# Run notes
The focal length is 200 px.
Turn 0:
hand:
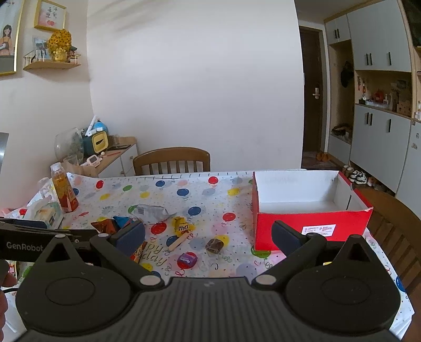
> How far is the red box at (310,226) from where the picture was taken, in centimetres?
About 36 cm.
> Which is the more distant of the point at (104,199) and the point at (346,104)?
The point at (346,104) is more distant.
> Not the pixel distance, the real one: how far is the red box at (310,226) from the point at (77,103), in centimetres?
149 cm or so.
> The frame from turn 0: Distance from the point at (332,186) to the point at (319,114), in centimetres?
Looks like 281 cm.
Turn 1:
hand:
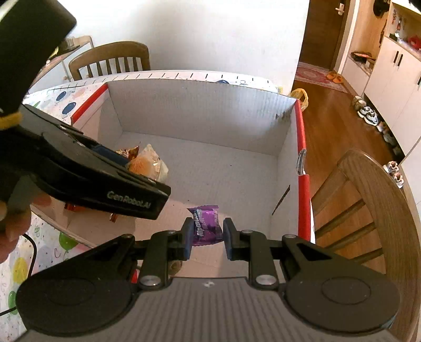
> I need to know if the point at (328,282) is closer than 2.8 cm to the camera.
No
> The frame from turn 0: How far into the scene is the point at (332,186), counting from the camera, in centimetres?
Approximately 52 cm.
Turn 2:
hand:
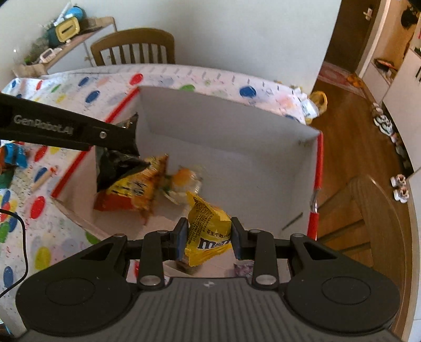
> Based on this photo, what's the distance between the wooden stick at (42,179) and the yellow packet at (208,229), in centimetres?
It comes to 38 cm.
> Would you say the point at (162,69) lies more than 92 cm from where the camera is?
No
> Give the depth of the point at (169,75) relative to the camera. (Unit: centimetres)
Maybe 45 cm.
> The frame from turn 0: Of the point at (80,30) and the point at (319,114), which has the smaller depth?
The point at (80,30) is nearer.
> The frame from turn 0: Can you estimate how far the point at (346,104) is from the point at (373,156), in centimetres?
Around 119 cm, point to point.
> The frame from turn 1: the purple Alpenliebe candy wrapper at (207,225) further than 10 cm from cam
Yes
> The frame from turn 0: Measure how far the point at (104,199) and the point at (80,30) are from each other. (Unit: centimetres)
About 136 cm apart.
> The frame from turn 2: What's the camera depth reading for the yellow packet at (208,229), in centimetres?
About 13 cm.
